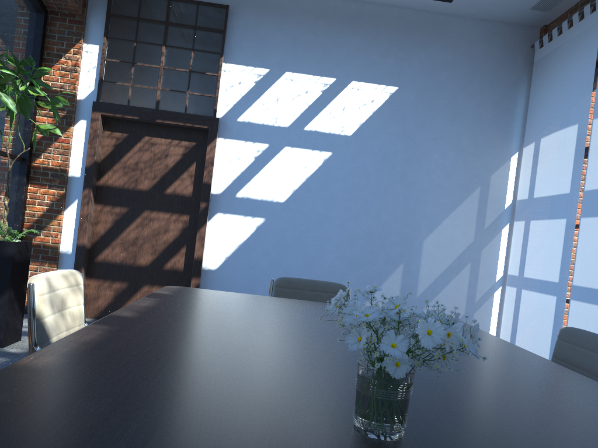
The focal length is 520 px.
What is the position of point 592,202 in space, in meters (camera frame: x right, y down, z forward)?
(2.61, -0.38, 4.60)

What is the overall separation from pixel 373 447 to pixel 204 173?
5.11 meters

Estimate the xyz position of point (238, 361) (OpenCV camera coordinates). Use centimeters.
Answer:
(-18, 35, 153)

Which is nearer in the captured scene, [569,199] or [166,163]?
[569,199]

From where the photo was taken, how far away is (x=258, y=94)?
5.92 metres

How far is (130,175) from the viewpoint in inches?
233

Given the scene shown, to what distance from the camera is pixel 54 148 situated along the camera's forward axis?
5.74 meters

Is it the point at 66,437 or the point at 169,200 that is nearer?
the point at 66,437

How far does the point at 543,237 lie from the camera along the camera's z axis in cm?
534

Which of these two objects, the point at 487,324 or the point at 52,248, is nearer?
the point at 52,248

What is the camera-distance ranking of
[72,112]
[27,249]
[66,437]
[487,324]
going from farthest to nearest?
[487,324], [72,112], [27,249], [66,437]

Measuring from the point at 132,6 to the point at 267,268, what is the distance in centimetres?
330

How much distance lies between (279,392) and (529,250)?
198 inches

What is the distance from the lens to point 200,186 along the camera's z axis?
596 centimetres

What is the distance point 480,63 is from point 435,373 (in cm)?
535

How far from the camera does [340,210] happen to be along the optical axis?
6.00m

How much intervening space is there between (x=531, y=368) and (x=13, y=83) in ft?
15.0

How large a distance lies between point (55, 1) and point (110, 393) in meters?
5.74

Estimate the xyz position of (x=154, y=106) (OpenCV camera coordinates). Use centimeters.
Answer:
(-162, -155, 581)

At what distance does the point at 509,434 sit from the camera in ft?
3.81

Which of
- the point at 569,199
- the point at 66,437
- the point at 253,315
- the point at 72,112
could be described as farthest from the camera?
the point at 72,112

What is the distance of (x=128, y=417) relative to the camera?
3.27 feet

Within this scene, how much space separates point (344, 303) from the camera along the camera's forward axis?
103 cm
